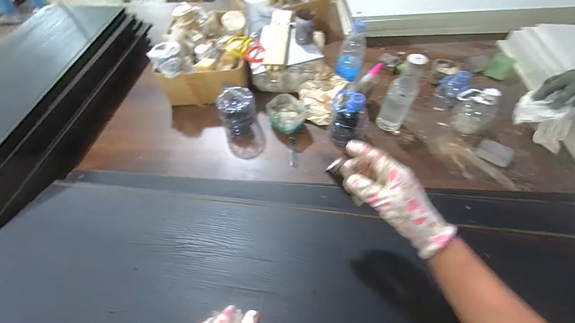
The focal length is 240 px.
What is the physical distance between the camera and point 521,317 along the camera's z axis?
0.238m

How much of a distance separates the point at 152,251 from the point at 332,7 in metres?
1.134

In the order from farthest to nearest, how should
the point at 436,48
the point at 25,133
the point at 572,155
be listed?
the point at 436,48
the point at 572,155
the point at 25,133

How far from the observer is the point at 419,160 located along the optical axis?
65.3 centimetres

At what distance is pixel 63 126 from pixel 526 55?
139.9cm

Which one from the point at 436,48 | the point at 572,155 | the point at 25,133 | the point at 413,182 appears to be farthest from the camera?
the point at 436,48

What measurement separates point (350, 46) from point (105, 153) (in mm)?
720

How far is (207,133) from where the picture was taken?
700 mm

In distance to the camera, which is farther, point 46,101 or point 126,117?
point 126,117

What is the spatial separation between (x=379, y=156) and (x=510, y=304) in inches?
7.93

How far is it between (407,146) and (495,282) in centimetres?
45.5

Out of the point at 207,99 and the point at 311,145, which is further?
the point at 207,99

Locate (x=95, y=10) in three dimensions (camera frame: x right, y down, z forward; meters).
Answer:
(-0.620, -0.488, 0.787)

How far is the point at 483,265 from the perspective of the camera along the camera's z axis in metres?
0.272

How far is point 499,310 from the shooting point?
0.255 metres

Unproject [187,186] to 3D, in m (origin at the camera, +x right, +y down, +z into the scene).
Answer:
(-0.223, 0.056, 0.543)

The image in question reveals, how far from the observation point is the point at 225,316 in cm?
33.2

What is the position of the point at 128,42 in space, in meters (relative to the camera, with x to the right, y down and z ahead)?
(-0.516, -0.387, 0.791)

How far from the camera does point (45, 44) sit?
2.264 ft

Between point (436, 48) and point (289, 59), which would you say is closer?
point (289, 59)

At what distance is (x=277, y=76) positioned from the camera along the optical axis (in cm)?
70.5

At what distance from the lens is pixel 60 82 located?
0.613 metres

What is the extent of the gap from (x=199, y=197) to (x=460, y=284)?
1.511ft
